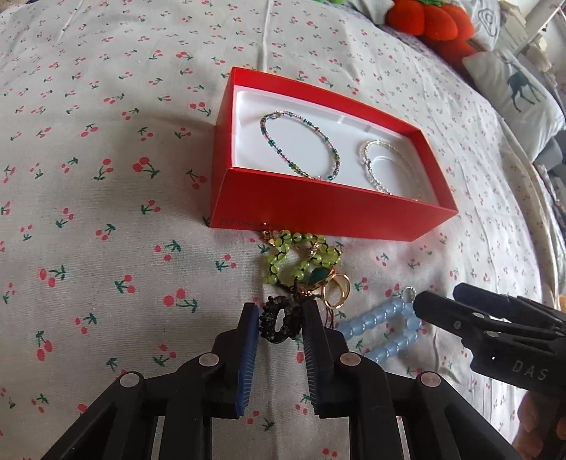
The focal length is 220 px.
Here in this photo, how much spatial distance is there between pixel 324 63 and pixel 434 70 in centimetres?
34.8

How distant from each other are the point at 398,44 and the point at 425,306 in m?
0.524

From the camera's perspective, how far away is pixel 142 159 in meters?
0.151

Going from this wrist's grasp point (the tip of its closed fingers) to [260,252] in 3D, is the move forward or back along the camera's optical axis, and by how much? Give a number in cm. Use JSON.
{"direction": "forward", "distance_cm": 3.0}

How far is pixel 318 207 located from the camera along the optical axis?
14.8cm

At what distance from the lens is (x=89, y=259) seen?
0.387 ft

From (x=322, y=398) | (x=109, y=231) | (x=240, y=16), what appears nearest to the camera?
(x=322, y=398)

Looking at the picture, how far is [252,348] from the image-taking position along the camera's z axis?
0.297ft

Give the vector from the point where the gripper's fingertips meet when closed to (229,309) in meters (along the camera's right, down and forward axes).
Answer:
(-0.030, 0.006, 0.011)

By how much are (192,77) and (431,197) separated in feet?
0.782

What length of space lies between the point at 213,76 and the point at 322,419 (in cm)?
28.6

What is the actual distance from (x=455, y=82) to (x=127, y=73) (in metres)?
0.623

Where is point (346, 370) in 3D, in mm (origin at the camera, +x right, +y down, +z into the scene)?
(19, 41, 72)

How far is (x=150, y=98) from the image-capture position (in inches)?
6.82

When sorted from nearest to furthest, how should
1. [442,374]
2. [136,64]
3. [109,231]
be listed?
[109,231] → [442,374] → [136,64]

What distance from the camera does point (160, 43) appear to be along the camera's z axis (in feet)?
0.663

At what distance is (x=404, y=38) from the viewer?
0.544 m

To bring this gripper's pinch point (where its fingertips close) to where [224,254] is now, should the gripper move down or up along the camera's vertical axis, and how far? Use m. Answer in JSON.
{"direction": "up", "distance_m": 0.025}

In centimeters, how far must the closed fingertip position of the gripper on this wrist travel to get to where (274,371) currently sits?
4.0

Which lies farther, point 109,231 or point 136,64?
point 136,64

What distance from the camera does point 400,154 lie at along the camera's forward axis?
0.682 feet

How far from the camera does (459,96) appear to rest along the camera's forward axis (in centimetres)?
40.7

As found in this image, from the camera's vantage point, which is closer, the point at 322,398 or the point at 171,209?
the point at 322,398

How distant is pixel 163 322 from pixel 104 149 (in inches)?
4.89

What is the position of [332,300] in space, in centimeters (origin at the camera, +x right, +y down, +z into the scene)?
(3.3, 4.2, 17.0)

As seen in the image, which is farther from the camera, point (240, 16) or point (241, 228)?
point (240, 16)

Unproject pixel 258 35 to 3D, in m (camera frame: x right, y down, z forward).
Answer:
(-0.033, -0.265, 0.265)
